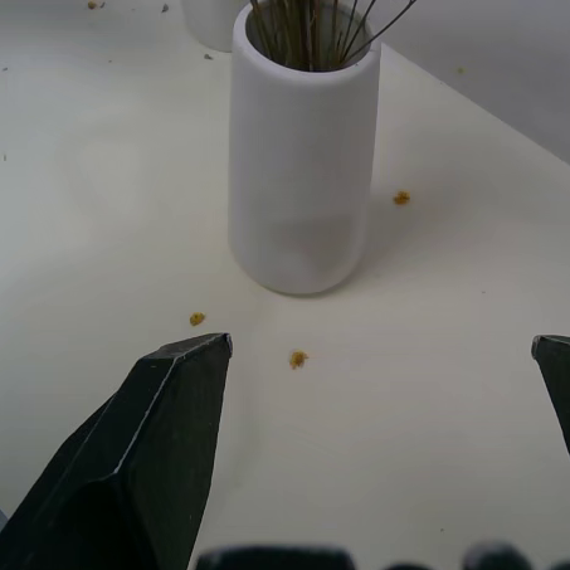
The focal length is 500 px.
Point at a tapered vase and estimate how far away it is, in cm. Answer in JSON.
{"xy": [303, 147], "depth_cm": 21.5}
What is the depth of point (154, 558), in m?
0.064
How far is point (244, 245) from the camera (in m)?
0.268
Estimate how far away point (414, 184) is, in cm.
33.1
